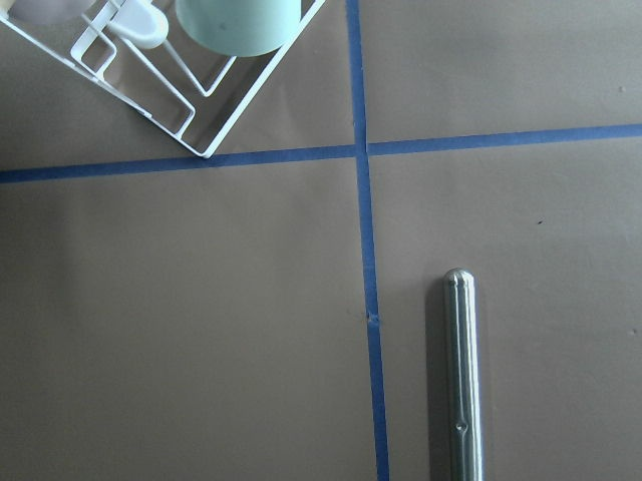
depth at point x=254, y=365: 37.3 cm
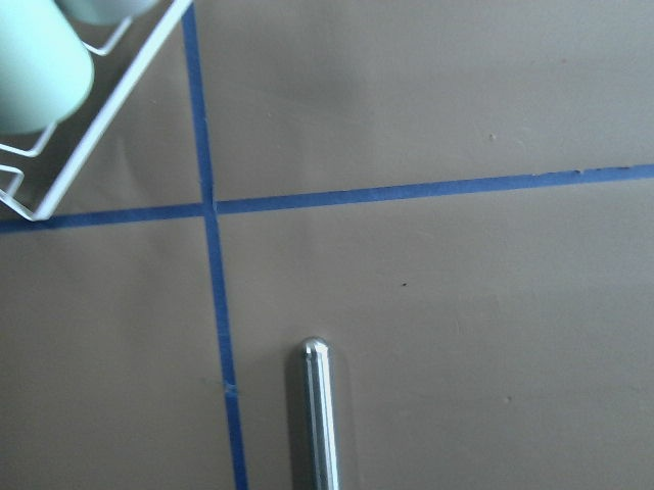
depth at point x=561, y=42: 33.2 cm
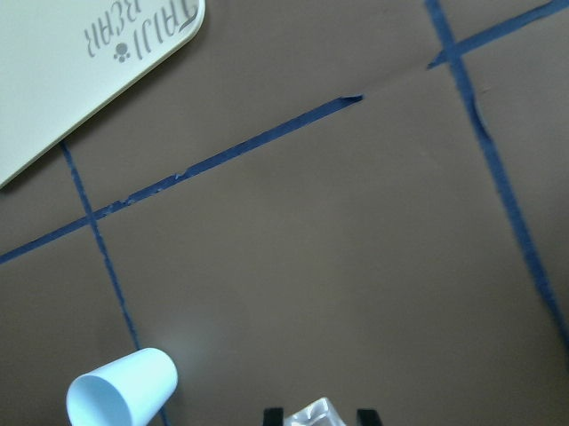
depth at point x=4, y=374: 53.7 cm
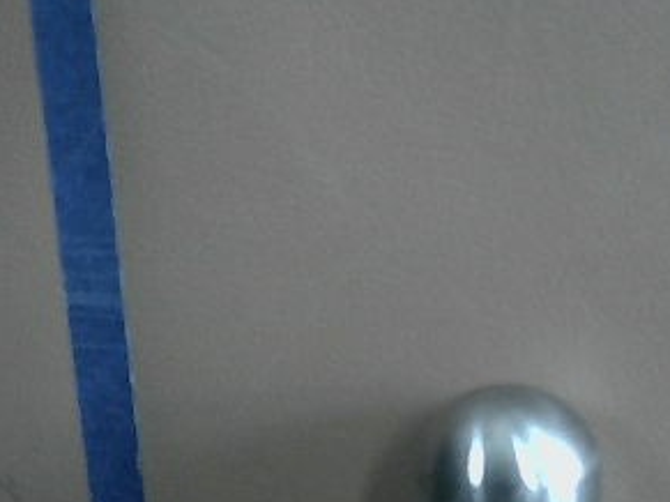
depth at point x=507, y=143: 13.8 cm
